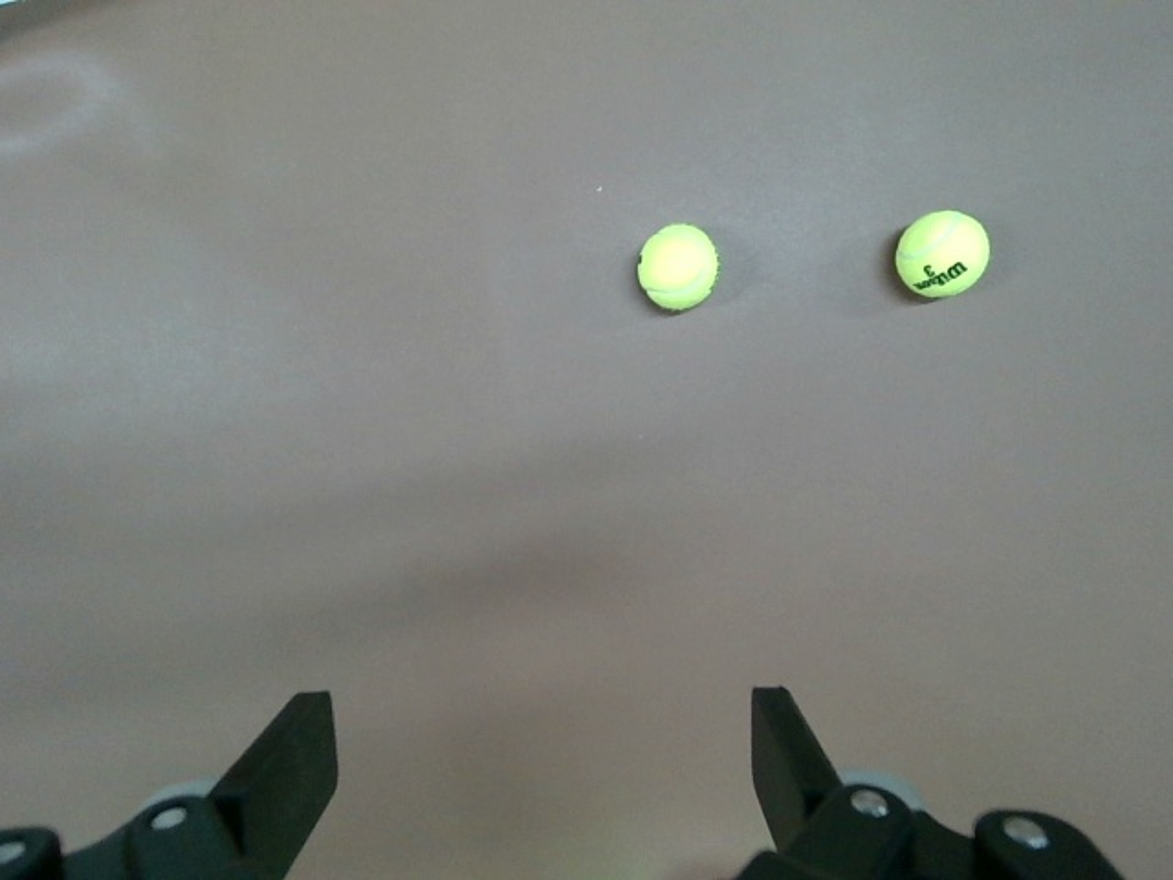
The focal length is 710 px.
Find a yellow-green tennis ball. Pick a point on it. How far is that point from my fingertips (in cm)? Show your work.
Where the fingertips would meet: at (544, 701), depth: about 16.4 cm
Yellow-green tennis ball: at (942, 252), depth: about 55.2 cm
Ahead = object depth - fingertip depth = 55.2 - 16.4 = 38.8 cm
Right of the fingertips: about 28.6 cm
Down from the fingertips: about -20.9 cm
Distance = sqrt(ahead^2 + right^2 + down^2) = sqrt(38.8^2 + 28.6^2 + (-20.9)^2) = 52.5 cm
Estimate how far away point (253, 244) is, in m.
0.635
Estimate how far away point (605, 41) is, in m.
0.591
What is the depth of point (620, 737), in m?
0.687
